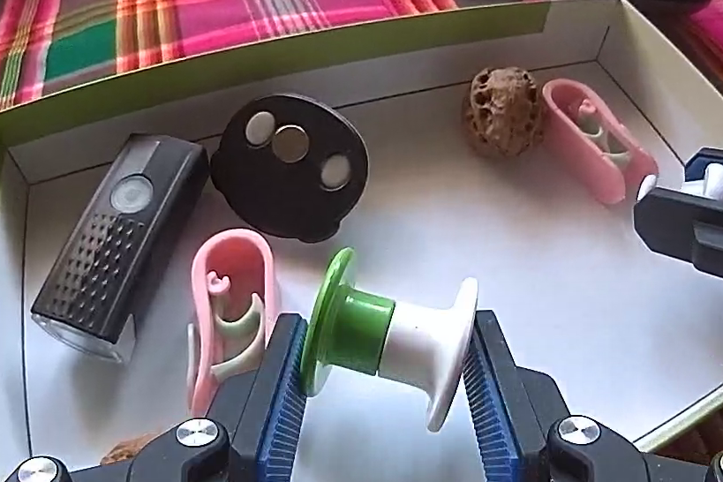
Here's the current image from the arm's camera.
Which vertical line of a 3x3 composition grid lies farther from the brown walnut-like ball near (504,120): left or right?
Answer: left
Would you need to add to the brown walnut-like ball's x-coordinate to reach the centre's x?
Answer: no
